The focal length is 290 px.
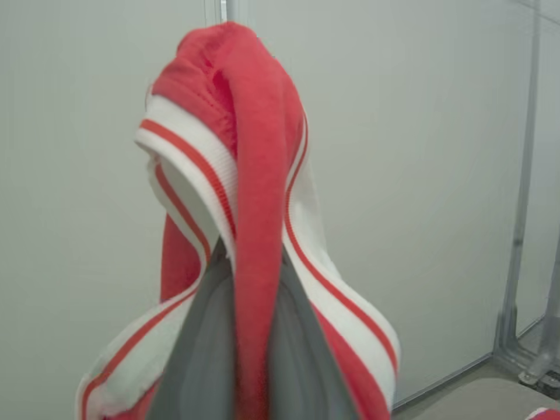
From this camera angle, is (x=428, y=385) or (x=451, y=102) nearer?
(x=451, y=102)

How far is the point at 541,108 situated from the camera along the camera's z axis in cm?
86.5

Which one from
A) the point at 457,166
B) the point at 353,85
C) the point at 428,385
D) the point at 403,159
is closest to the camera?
the point at 353,85

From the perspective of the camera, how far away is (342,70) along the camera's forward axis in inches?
22.49

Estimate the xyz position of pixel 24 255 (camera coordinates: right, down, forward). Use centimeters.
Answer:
(-38.8, 7.1, 39.7)

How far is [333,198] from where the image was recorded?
2.034ft

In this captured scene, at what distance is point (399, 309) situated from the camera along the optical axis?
77.2cm

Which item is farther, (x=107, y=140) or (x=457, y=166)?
(x=457, y=166)

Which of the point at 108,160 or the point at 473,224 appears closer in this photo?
the point at 108,160

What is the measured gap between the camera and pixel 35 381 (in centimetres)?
43.0

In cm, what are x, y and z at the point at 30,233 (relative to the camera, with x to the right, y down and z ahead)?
(-37.8, 3.7, 39.6)

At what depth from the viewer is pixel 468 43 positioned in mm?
700

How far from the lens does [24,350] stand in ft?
1.362

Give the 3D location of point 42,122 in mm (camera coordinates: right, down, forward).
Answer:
(-346, -128, 379)

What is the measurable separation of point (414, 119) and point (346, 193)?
243mm

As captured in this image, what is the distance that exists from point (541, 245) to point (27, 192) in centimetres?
141.1

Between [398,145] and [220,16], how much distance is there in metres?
0.459

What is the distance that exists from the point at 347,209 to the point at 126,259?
453 mm

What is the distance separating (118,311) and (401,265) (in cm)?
64.3

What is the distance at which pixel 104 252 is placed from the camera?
44.6 cm

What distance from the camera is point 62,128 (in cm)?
39.1

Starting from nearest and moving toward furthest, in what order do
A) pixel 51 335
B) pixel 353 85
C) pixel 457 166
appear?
pixel 51 335, pixel 353 85, pixel 457 166

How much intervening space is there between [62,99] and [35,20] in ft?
0.368
